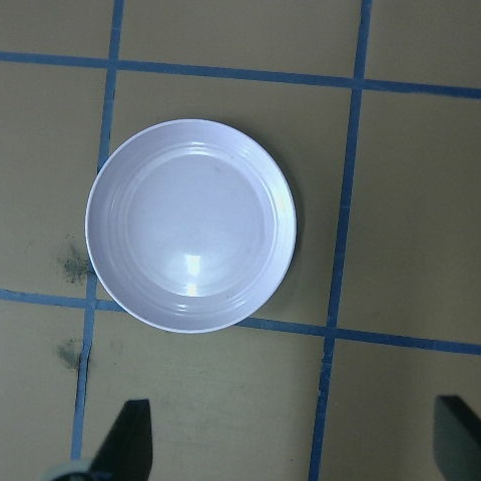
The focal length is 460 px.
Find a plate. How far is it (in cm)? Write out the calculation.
Location: (191, 209)
Edges: (190, 119), (190, 332)
Size in pixels = 332 − 119 = 213 px
True size ≈ 19.9 cm
Depth = focal length × true size ÷ size in pixels = 460 × 19.9 ÷ 213 = 43.0 cm
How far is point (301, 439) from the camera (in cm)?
45.3
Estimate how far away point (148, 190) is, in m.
0.456
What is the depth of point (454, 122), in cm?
43.5
